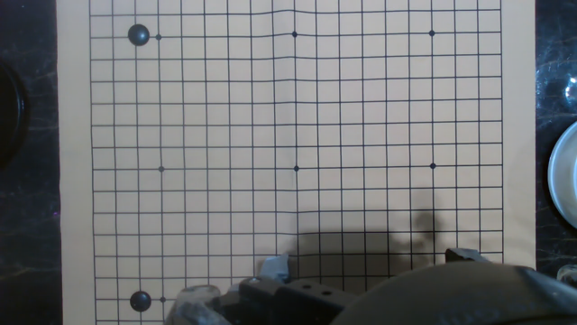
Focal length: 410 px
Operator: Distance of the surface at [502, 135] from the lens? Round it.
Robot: 0.42 m.
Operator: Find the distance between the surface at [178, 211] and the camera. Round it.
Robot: 0.43 m.
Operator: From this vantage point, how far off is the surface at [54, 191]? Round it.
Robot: 0.43 m.
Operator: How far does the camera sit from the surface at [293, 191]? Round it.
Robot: 0.42 m.
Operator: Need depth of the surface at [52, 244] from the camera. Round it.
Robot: 0.43 m.
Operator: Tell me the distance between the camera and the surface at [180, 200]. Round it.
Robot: 0.43 m.
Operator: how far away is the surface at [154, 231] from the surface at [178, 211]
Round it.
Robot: 0.03 m.
